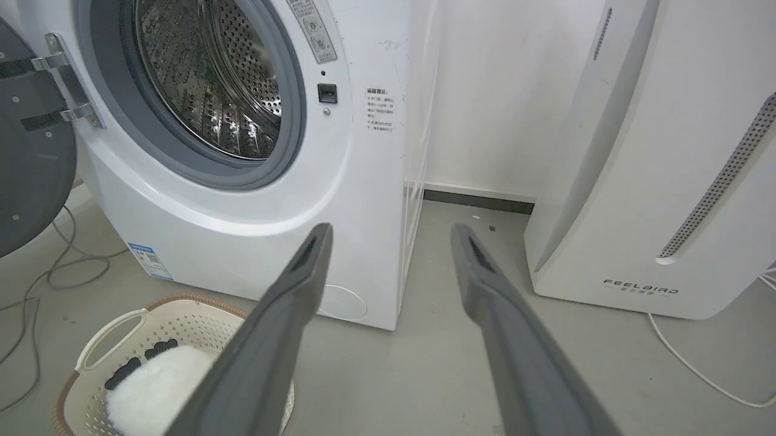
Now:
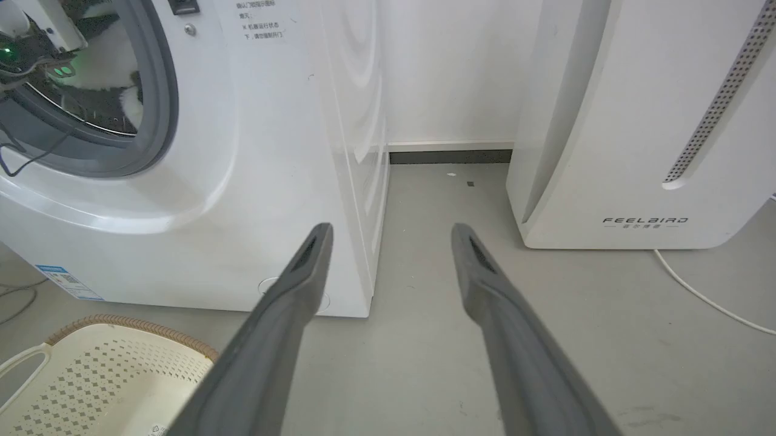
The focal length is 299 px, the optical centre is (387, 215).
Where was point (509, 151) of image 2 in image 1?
[531, 205]
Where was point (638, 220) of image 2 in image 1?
[634, 285]
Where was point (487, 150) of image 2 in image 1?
[512, 201]
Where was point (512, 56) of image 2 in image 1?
[544, 127]
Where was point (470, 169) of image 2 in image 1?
[493, 215]
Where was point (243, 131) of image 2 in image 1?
[344, 179]
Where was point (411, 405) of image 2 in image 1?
[422, 409]
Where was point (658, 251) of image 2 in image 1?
[651, 315]
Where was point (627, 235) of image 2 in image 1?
[624, 296]
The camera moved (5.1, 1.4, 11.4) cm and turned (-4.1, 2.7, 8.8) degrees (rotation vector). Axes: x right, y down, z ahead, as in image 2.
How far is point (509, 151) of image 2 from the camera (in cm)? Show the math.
Same point in image 1: (531, 205)
Lens distortion: small
Corrected for the turn = (531, 205) rotated by (4.1, -2.7, -8.8) degrees = (510, 163)
Shift in y = 163 - 151 = 12 px
Pixels from centre = 163 - 215 = -52 px
Depth = (focal length * move down - pixels from centre * move ahead) / shift = (299 * 1.4 - (-52) * 11.4) / 12 = (418.6 - (-592.8)) / 12 = 1011.4 / 12 = 84.3 cm
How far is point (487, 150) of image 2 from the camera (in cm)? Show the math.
Same point in image 1: (512, 201)
Lens distortion: small
Corrected for the turn = (512, 201) rotated by (4.1, -2.7, -8.8) degrees = (492, 162)
Shift in y = 162 - 150 = 12 px
Pixels from centre = 162 - 215 = -53 px
Depth = (focal length * move down - pixels from centre * move ahead) / shift = (299 * 1.4 - (-53) * 11.4) / 12 = (418.6 - (-604.2)) / 12 = 1022.8 / 12 = 85.2 cm
